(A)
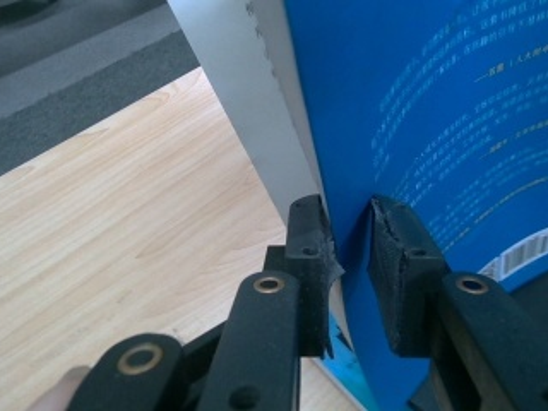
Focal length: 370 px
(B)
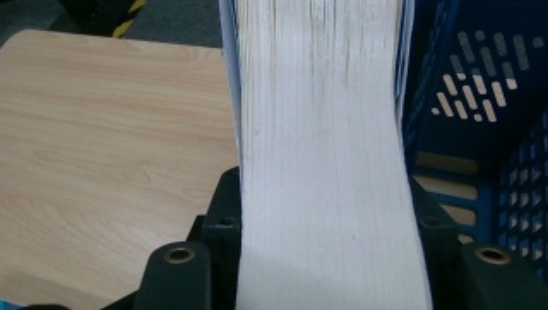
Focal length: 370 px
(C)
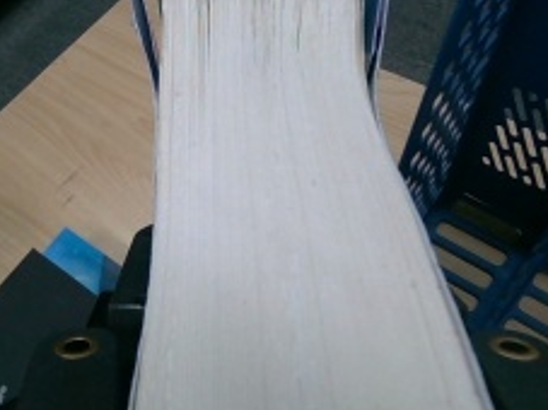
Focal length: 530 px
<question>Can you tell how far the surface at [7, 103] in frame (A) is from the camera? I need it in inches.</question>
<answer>approx. 53.3 inches</answer>
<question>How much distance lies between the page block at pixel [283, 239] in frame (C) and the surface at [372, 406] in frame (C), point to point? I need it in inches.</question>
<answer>approx. 1.1 inches</answer>
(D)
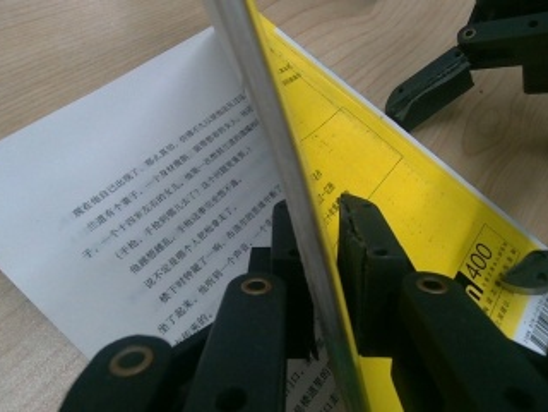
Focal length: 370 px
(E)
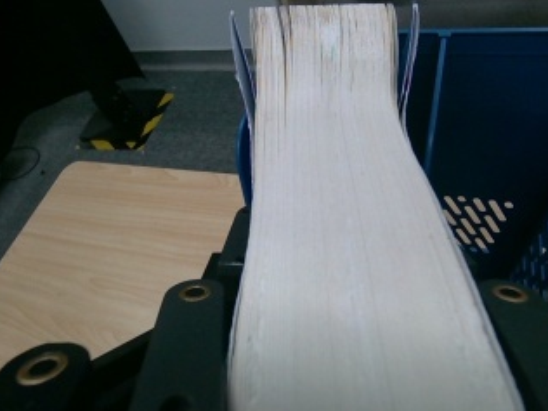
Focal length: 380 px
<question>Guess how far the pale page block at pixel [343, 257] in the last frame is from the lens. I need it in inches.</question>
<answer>approx. 2.9 inches</answer>
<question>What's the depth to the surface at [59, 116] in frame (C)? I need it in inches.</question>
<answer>approx. 22.6 inches</answer>
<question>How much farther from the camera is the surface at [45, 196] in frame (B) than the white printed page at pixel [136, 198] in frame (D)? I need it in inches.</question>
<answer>10.3 inches</answer>
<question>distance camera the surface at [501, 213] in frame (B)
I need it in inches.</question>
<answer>approx. 11.0 inches</answer>
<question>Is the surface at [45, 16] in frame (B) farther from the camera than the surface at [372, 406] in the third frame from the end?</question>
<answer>yes</answer>
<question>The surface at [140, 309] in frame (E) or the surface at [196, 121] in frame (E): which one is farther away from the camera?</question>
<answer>the surface at [196, 121] in frame (E)</answer>
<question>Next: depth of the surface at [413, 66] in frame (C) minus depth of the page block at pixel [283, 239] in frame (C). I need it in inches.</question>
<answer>approx. 49.6 inches</answer>
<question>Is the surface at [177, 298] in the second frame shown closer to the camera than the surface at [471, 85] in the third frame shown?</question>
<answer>yes</answer>
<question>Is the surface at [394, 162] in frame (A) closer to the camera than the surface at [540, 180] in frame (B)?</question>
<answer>yes</answer>
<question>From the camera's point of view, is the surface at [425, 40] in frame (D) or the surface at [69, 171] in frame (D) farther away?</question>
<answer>the surface at [425, 40] in frame (D)</answer>
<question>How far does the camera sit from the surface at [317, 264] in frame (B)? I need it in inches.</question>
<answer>approx. 2.8 inches</answer>
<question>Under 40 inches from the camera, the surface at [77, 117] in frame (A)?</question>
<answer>no</answer>
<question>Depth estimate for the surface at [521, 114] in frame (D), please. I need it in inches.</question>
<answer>approx. 8.3 inches</answer>
